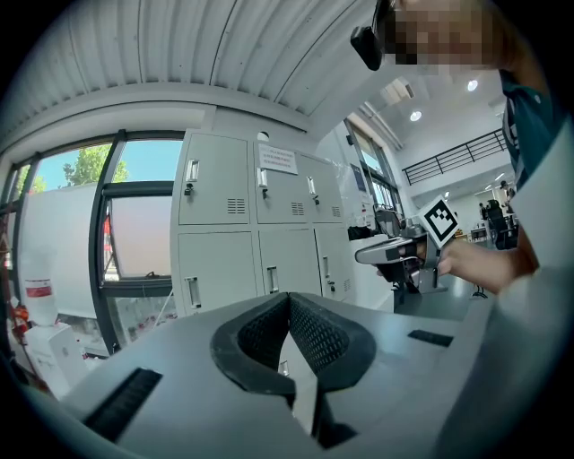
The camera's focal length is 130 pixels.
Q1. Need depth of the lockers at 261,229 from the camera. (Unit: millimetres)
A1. Approx. 555 millimetres

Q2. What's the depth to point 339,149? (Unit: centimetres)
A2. Approx. 197.4 centimetres

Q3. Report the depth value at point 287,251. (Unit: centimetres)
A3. Approx. 59.4 centimetres

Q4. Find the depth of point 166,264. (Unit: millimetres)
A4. Approx. 1016 millimetres

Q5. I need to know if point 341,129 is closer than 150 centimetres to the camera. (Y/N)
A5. N

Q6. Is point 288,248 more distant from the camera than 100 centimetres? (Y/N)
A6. N

